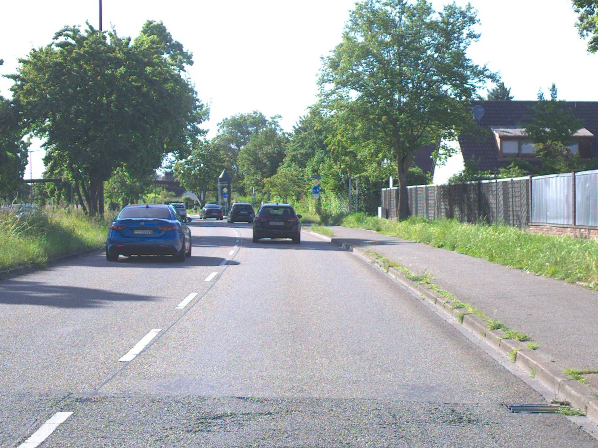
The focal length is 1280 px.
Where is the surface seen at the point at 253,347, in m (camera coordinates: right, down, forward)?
(-0.49, 1.32, 13.79)

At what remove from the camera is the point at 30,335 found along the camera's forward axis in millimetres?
14439

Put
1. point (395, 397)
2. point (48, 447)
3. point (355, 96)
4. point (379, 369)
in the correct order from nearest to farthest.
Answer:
point (48, 447) → point (395, 397) → point (379, 369) → point (355, 96)

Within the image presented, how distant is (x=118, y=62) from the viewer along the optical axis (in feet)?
163

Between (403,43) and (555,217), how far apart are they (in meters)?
16.8

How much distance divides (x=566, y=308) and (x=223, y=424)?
30.6 ft

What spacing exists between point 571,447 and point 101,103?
4255cm

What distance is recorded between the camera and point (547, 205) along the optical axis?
44.1m

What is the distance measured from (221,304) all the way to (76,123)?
1255 inches

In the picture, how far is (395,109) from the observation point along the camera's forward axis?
5809 cm

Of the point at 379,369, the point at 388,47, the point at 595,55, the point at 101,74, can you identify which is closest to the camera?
the point at 379,369

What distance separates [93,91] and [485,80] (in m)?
19.1

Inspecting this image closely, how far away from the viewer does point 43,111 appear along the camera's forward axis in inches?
1994

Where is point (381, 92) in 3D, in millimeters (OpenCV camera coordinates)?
(3735, -5990, 58381)

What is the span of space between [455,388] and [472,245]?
23746 mm

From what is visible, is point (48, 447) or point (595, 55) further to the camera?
point (595, 55)

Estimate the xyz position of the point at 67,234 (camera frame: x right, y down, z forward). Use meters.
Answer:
(-6.10, 0.27, 33.84)

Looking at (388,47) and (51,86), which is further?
(388,47)

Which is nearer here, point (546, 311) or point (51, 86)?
point (546, 311)

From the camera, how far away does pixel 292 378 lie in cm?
1135

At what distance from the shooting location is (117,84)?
170 ft

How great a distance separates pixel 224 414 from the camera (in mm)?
9483

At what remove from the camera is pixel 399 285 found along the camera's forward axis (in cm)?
2464
